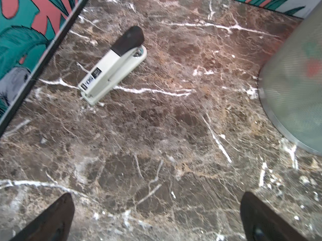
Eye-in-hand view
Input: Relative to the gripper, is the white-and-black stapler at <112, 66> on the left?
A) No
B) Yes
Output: B
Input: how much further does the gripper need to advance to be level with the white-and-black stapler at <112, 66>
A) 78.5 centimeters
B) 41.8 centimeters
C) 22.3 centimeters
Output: C
